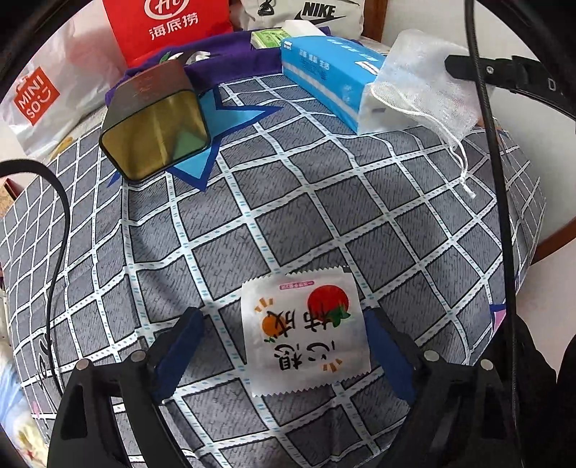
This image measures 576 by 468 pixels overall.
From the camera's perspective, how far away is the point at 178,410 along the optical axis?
0.087m

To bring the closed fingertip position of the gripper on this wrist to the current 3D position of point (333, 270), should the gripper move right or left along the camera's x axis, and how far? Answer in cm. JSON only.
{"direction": "right", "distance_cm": 2.8}

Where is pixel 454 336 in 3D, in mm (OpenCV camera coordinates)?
(106, 53, 99)

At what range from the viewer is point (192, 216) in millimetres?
132

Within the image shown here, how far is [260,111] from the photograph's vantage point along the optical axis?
17.7 cm

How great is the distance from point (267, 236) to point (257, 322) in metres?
0.050

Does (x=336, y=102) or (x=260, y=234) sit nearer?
(x=260, y=234)

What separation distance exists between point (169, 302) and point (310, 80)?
9.14 inches

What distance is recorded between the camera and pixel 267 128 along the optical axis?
0.169 metres

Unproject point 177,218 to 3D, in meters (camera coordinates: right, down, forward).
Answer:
(-0.070, -0.021, 0.132)

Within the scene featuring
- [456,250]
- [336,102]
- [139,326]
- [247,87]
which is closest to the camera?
[139,326]

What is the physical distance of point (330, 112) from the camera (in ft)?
0.596

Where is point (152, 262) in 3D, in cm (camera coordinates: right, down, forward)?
(-8.2, 0.8, 12.1)

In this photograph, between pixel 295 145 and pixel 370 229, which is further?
pixel 295 145

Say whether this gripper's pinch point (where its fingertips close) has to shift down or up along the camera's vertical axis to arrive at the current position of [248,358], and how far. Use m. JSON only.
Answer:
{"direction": "down", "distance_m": 0.018}

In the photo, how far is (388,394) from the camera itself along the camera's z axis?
92mm

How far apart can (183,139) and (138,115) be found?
45 millimetres

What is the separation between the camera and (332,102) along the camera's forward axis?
16.8 centimetres

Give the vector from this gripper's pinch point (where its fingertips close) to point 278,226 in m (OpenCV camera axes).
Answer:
(-0.003, -0.049, 0.000)

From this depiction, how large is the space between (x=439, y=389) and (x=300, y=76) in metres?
0.275

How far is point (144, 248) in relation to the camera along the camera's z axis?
0.125 meters

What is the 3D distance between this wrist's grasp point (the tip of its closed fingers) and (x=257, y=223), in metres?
0.053

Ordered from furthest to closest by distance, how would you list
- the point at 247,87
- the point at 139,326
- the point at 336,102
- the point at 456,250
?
the point at 247,87 > the point at 336,102 > the point at 456,250 > the point at 139,326

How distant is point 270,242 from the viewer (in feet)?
0.419

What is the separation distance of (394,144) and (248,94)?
154mm
